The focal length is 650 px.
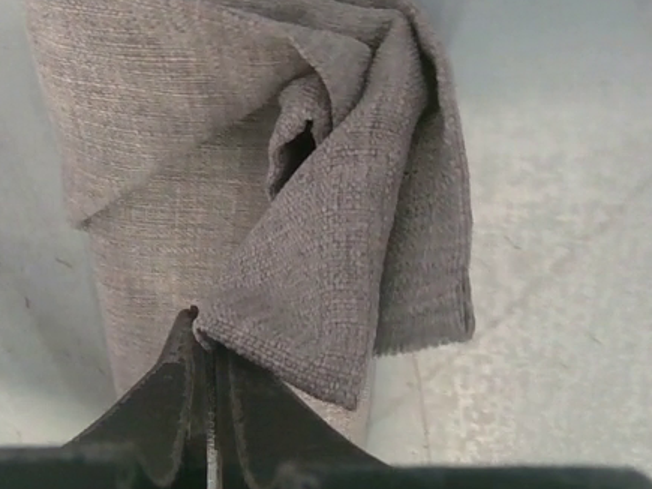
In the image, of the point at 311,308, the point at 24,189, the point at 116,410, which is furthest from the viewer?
the point at 24,189

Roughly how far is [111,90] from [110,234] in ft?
0.169

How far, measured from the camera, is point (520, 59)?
0.138m

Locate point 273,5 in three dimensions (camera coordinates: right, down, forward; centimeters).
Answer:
(-1.1, -4.9, 13.2)

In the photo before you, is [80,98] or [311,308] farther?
[80,98]

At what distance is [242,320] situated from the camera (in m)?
0.114

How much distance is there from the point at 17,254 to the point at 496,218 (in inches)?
6.54

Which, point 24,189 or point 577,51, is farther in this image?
point 24,189

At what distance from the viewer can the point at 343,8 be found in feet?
0.432

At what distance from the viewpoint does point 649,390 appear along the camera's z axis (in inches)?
7.07

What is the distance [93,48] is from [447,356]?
0.415 feet

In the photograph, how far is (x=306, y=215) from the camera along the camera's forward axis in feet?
0.381

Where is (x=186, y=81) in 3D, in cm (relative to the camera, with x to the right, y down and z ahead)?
(-3.0, -3.5, 13.6)

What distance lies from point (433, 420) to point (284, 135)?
0.120m

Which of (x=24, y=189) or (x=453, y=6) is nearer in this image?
(x=453, y=6)

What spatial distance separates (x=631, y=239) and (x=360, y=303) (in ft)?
0.242

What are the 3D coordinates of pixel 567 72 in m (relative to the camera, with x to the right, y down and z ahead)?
(0.047, -0.034, 0.137)

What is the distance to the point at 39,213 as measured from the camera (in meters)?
0.207

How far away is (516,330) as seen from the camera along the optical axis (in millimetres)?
180

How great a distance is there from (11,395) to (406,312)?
0.785 ft

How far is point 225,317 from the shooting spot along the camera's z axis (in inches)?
4.52

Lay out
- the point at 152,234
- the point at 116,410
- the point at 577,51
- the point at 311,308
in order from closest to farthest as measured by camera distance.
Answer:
the point at 116,410 → the point at 311,308 → the point at 577,51 → the point at 152,234

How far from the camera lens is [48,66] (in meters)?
0.142
